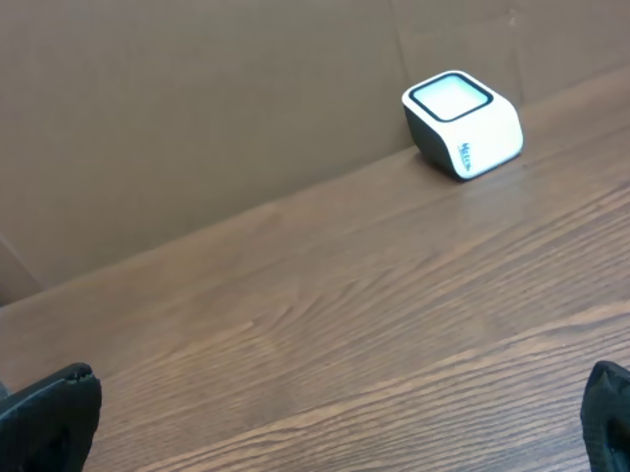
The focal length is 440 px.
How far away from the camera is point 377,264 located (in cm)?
41.6

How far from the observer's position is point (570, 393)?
0.244 metres

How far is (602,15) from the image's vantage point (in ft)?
1.807

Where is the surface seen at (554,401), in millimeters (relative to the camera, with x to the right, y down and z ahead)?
(138, 95, 244)

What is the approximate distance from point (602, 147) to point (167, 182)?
21.54 inches

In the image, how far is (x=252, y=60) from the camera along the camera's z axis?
55.8cm

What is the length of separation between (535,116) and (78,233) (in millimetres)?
674

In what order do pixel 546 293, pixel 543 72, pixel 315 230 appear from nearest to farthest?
1. pixel 546 293
2. pixel 315 230
3. pixel 543 72

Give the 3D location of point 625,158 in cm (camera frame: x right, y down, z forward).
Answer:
(30.0, -7.5, 40.8)

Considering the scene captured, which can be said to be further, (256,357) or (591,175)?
(591,175)

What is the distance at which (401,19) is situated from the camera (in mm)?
541

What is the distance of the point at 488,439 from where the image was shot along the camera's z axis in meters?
0.241

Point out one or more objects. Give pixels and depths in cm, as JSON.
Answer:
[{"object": "brown cardboard wall", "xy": [166, 114], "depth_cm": 58.7}]

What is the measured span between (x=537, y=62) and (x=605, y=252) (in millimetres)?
363

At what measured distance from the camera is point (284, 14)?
0.532m

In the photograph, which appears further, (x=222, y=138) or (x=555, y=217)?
(x=222, y=138)

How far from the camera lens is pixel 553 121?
0.524m

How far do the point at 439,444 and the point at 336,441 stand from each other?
6.5 cm
